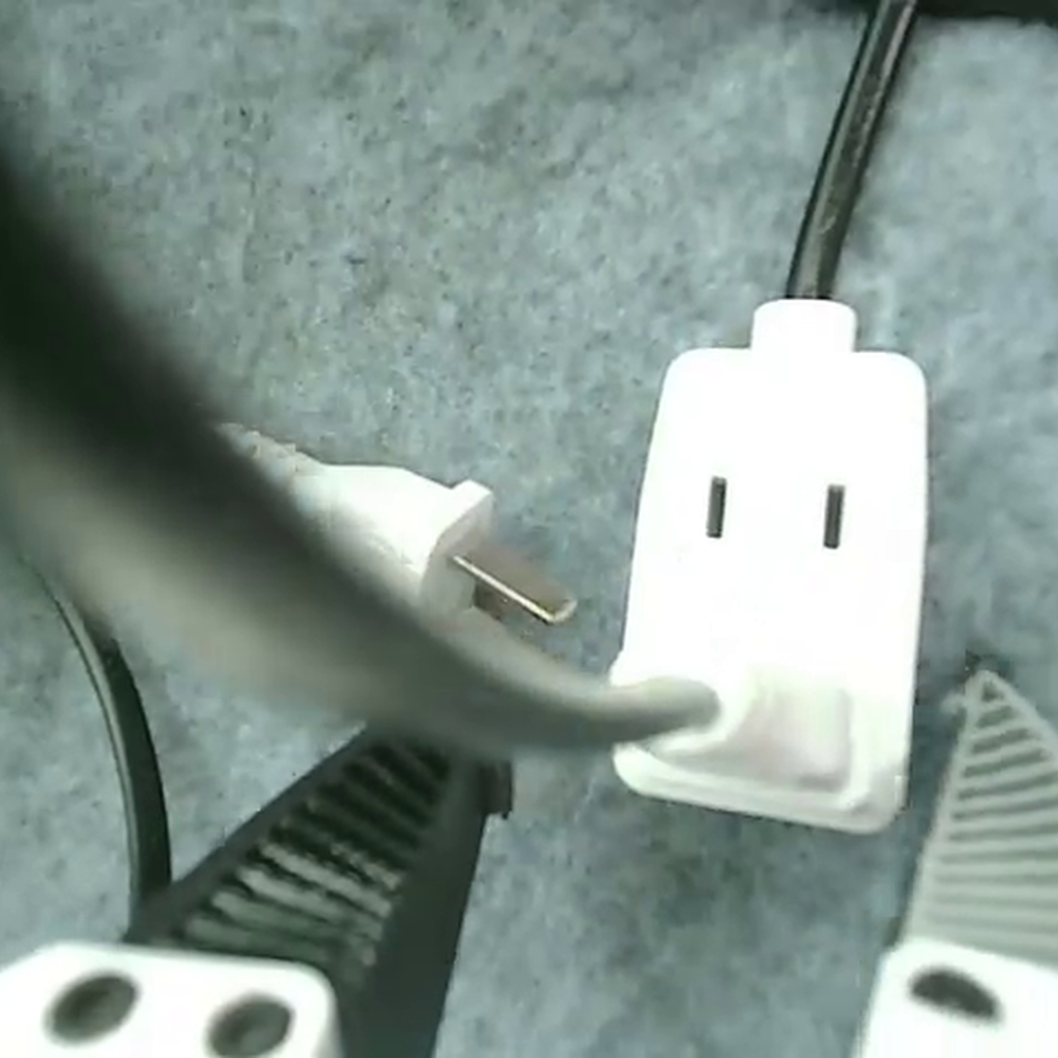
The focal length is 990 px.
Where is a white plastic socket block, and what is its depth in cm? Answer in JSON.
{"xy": [796, 532], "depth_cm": 10.8}
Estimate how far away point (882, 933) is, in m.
0.115
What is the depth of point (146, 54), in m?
0.139
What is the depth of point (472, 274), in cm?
12.7
